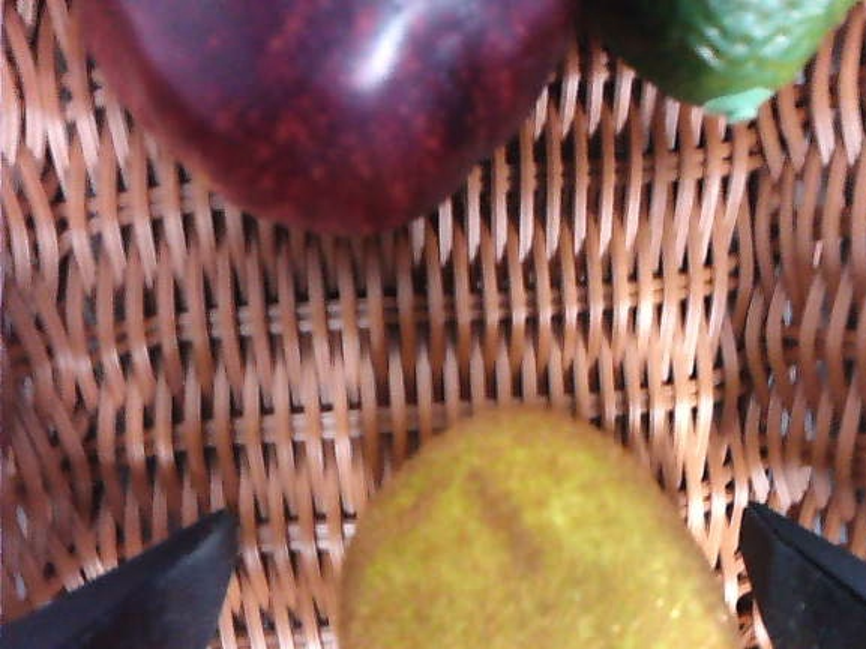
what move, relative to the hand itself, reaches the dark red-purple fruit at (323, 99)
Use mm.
20 left, 72 up, 24 back
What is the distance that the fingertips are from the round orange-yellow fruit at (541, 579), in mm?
33
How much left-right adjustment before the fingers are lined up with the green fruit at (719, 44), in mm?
30 right
